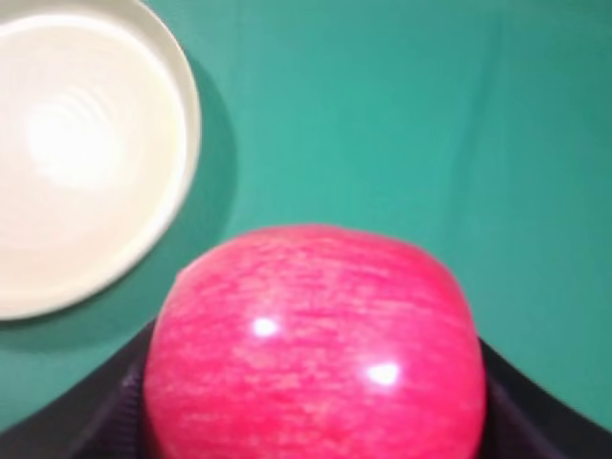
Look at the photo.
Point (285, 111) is 0.000 meters above the table.
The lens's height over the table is 0.231 meters.
